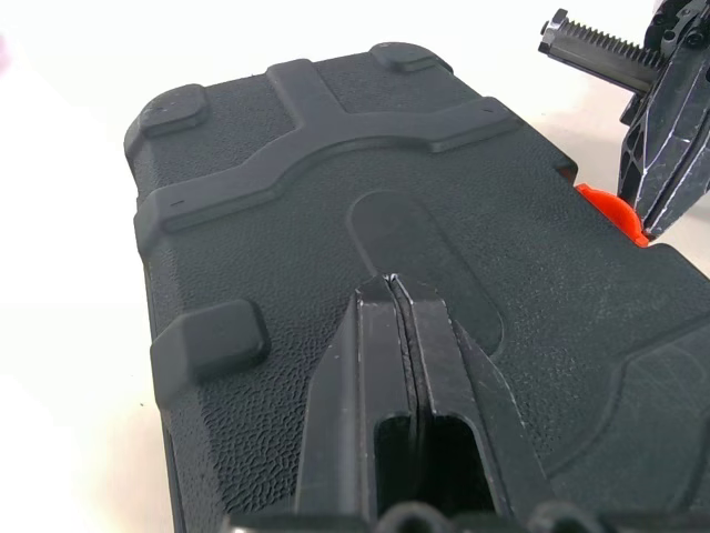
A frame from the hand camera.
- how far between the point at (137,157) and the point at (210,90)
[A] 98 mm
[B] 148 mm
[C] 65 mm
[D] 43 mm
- [D]
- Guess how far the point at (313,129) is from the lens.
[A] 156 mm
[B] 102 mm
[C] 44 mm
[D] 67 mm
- [A]
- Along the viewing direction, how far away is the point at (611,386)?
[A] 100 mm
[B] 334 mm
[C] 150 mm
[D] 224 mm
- [A]
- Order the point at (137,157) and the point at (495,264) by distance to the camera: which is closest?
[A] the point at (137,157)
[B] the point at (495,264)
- [B]
